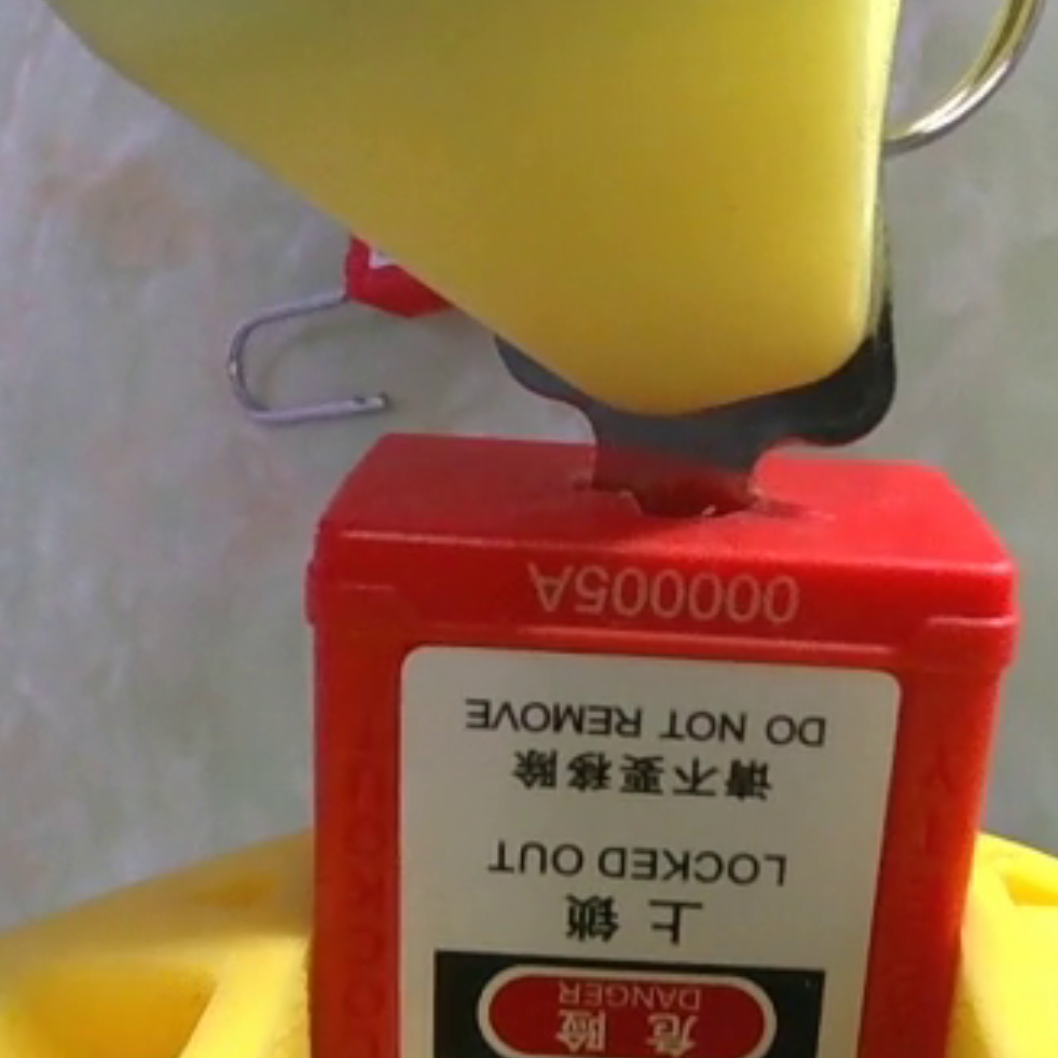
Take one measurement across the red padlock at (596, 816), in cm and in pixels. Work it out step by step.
Physical size ~ 3.7 cm
Endpoints: (318, 816), (978, 816)
Apparent size = 978 - 318 = 660 px
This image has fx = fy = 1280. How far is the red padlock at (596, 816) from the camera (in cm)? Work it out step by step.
Depth = focal length * physical size / apparent size = 1280 * 3.7 / 660 = 7.2 cm
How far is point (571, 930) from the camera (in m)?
0.071
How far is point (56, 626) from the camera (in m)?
0.367
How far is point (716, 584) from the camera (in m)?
0.067
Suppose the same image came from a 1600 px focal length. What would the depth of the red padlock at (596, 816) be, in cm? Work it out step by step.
Depth = focal length * physical size / apparent size = 1600 * 3.7 / 660 = 9.0 cm
